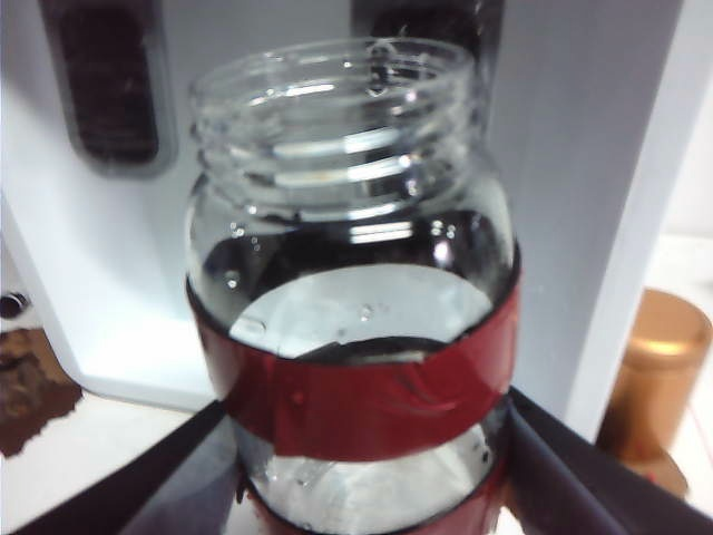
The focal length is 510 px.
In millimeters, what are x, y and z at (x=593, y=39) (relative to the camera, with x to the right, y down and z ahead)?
(62, -61, 137)

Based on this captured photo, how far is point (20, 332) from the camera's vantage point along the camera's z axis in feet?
1.109

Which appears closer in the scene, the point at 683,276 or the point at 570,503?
the point at 570,503

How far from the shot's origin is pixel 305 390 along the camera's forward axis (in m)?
0.073

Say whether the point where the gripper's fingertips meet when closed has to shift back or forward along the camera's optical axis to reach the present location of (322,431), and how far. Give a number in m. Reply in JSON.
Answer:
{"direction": "back", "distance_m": 0.021}

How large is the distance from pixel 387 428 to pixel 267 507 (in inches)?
1.24

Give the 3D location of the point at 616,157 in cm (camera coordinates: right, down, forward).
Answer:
(7.2, -3.1, 14.4)

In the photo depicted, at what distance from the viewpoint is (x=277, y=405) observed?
0.247 ft

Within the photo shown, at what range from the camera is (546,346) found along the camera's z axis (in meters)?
0.191

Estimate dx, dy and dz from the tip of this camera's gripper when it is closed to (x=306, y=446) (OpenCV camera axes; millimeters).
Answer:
(0, -10, -19)

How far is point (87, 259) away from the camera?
247 millimetres

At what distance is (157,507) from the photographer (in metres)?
0.073

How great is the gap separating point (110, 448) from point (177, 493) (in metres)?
0.213

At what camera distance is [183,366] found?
28.0 cm

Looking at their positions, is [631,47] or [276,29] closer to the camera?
[631,47]

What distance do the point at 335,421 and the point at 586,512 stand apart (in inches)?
1.36

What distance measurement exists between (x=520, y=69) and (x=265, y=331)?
12.3 centimetres

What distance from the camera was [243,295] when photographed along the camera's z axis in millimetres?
82

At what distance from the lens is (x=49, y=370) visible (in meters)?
0.308

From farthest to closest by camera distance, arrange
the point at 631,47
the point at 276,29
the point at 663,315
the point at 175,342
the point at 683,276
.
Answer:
the point at 683,276, the point at 175,342, the point at 663,315, the point at 276,29, the point at 631,47

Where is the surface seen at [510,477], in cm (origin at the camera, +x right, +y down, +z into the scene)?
(2.3, 3.3, 8.0)

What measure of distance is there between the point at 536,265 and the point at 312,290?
0.125 m

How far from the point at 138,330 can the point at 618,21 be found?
0.264 meters

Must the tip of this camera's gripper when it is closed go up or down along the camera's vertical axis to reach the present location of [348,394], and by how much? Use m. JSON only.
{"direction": "up", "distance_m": 0.019}

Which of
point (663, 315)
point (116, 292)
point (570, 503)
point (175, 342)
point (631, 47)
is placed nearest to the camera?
point (570, 503)

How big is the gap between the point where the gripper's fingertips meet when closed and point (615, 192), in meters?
0.113

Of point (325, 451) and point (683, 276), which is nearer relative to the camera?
point (325, 451)
